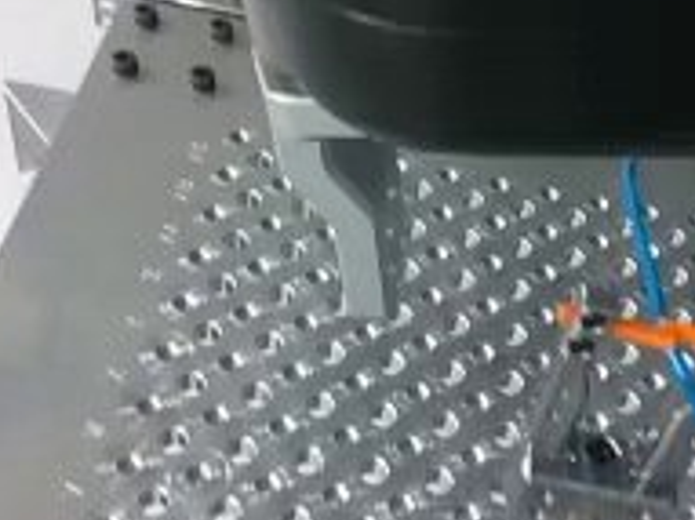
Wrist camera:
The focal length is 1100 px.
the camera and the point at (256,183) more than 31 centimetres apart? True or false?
True
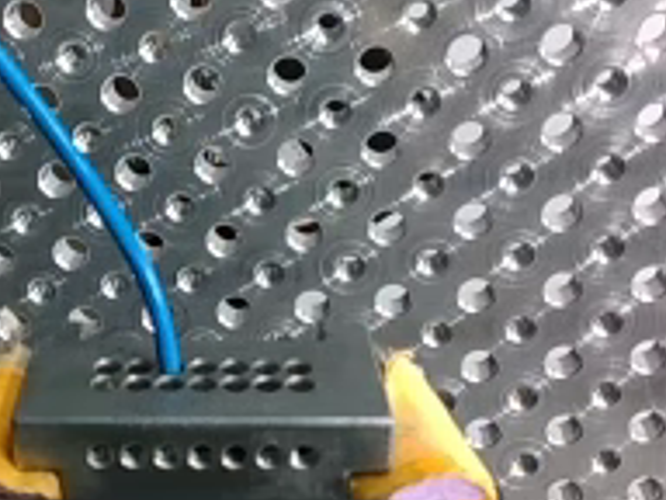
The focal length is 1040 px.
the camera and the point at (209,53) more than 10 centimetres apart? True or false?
True
